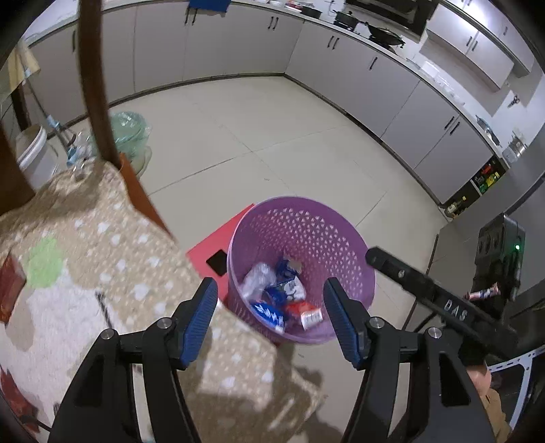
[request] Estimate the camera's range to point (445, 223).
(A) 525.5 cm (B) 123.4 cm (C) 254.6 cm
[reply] (B)
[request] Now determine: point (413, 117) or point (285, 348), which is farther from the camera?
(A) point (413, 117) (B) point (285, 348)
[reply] (A)
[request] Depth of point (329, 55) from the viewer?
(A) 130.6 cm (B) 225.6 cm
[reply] (A)
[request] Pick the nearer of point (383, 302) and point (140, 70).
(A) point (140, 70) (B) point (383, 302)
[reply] (B)
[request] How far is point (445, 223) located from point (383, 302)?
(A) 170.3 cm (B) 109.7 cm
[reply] (B)
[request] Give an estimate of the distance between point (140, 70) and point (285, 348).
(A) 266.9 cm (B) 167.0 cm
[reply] (B)
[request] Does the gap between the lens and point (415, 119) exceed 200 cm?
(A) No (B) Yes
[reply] (A)
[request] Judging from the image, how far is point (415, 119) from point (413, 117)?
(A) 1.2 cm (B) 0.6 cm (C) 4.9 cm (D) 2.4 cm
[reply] (D)
